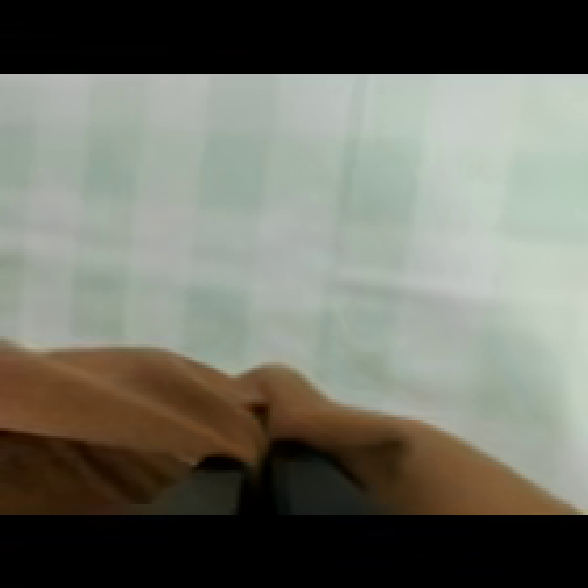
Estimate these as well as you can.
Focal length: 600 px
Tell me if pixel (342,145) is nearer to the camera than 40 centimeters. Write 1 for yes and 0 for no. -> 1
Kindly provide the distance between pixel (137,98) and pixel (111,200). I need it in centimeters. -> ~6.1 centimeters
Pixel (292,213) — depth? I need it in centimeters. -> ~32.0 centimeters
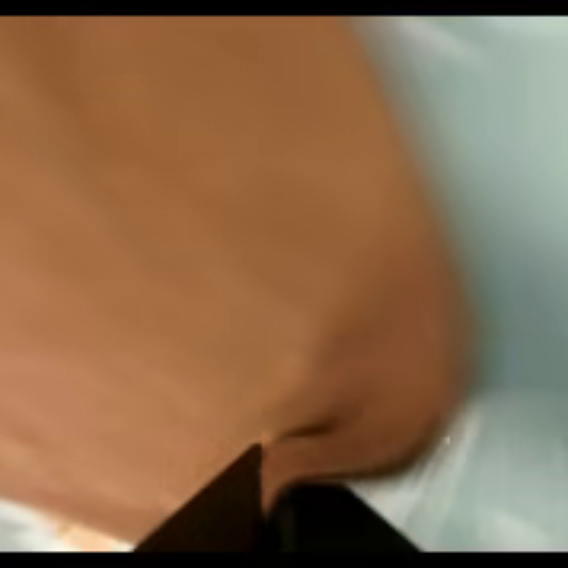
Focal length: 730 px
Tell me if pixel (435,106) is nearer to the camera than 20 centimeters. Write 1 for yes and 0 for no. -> 1
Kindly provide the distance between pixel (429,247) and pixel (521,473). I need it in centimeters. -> ~5.7 centimeters
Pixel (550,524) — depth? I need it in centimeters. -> ~16.5 centimeters
